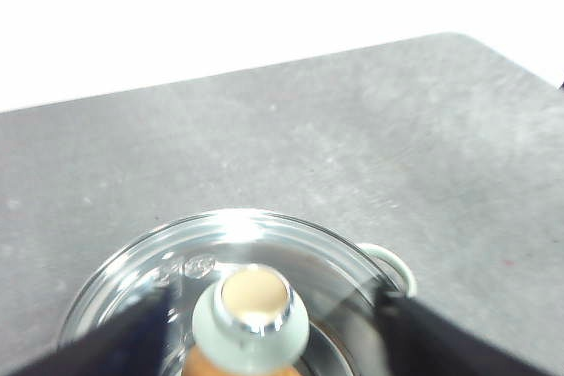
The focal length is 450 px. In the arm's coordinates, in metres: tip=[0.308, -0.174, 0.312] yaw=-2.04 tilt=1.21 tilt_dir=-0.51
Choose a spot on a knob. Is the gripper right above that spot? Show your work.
Knob: pixel (251, 318)
Going straight down, the gripper lands: below the image
Error right in the image ≈ -0.001 m
Error up in the image ≈ 0.064 m
Image right, in the arm's axes = (cos(yaw), sin(yaw)) = (cos(-2.04), sin(-2.04)) = (-0.452, -0.892)
Image up, in the arm's axes = (-sin(yaw), cos(yaw)) = (0.892, -0.452)
Move = error right × image right + error up × image up = -0.001 × (-0.452, -0.892) + 0.064 × (0.892, -0.452) = (0.058, -0.028) m
Target = tip + move = (0.308, -0.174) + (0.058, -0.028) = (0.366, -0.202) m
Distance to move = √(0.058² + (-0.028)²) = 0.064 m
Lined up (within 0.02 m)? 0.064 ≥ 0.02, so no
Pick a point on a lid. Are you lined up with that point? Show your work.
Lid: pixel (247, 239)
Going straight down, the gripper lands: below the image
Error right in the image ≈ -0.005 m
Error up in the image ≈ 0.178 m
Image right, in the arm's axes = (cos(yaw), sin(yaw)) = (cos(-2.04), sin(-2.04)) = (-0.452, -0.892)
Image up, in the arm's axes = (-sin(yaw), cos(yaw)) = (0.892, -0.452)
Move = error right × image right + error up × image up = -0.005 × (-0.452, -0.892) + 0.178 × (0.892, -0.452) = (0.161, -0.076) m
Target = tip + move = (0.308, -0.174) + (0.161, -0.076) = (0.469, -0.250) m
Distance to move = √(0.161² + (-0.076)²) = 0.178 m
Lined up (within 0.02 m)? 0.178 ≥ 0.02, so no
